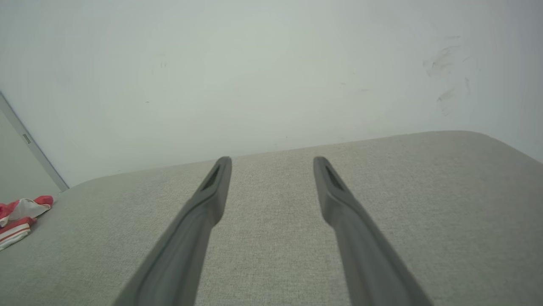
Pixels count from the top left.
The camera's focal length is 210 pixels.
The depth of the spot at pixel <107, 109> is 0.690 meters.
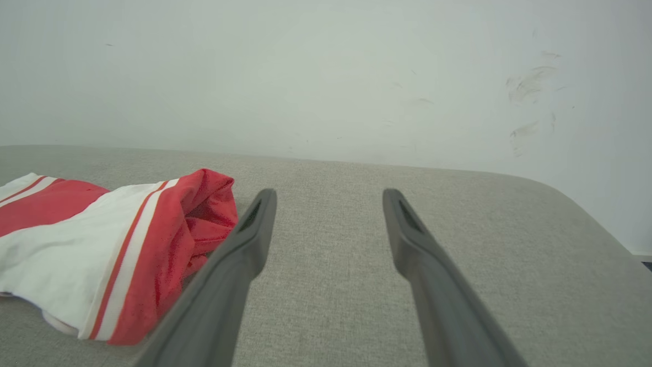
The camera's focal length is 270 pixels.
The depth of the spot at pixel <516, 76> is 0.478 meters.
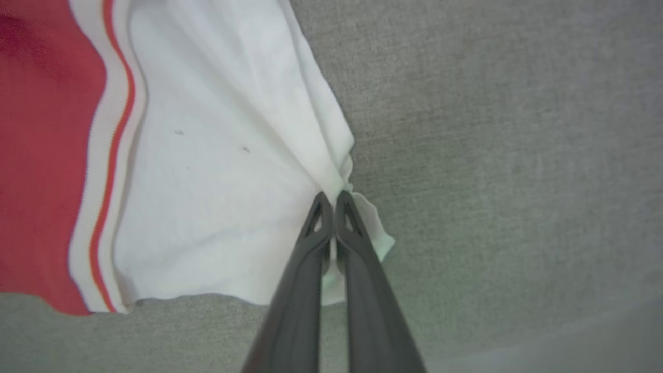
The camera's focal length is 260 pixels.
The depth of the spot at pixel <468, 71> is 0.100 meters.
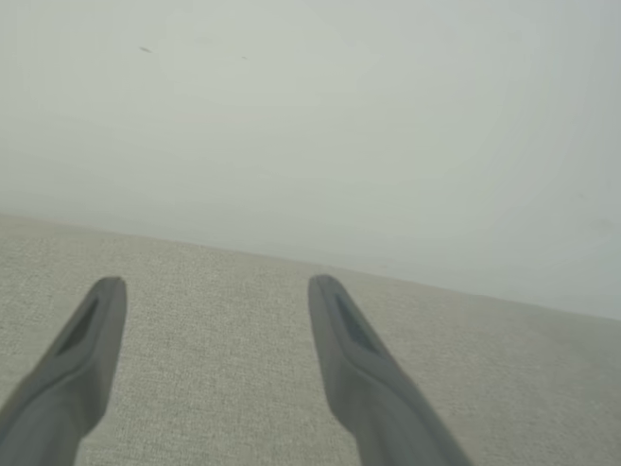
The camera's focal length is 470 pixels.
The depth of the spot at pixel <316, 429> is 0.280 meters.
